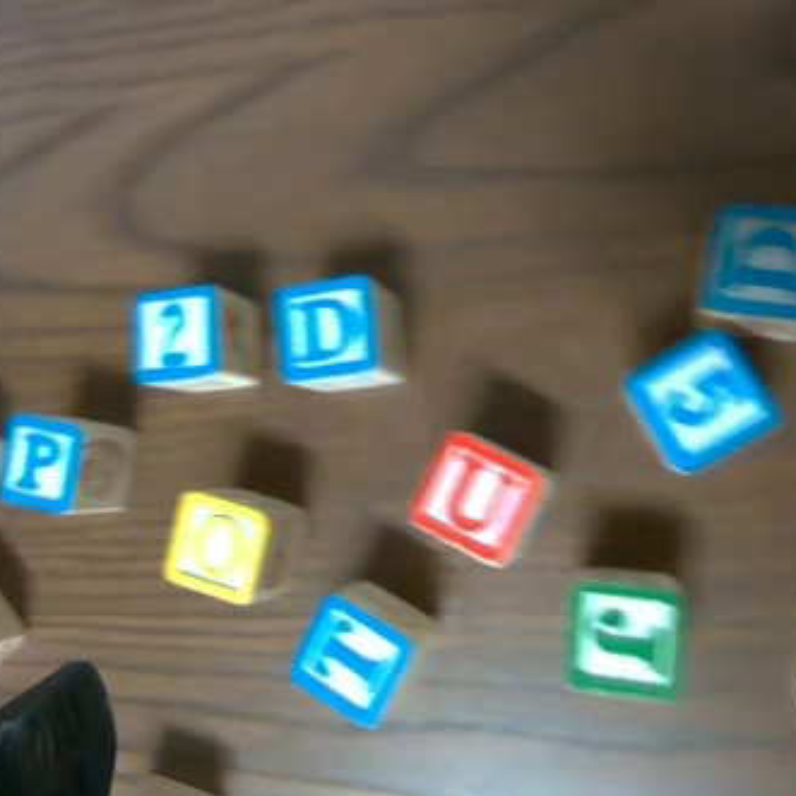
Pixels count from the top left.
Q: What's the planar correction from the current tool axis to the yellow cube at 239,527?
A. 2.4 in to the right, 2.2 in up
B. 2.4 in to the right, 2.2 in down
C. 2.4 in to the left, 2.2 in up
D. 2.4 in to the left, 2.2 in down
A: D
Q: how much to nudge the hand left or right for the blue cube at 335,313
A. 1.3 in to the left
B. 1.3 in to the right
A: A
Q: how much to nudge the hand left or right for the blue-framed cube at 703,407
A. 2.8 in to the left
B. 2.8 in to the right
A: B
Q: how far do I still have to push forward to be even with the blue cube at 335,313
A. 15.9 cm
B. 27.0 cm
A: A
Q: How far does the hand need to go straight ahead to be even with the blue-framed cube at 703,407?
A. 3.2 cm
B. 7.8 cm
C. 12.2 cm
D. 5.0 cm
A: C
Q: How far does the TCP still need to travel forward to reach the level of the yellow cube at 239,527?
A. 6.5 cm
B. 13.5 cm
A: B
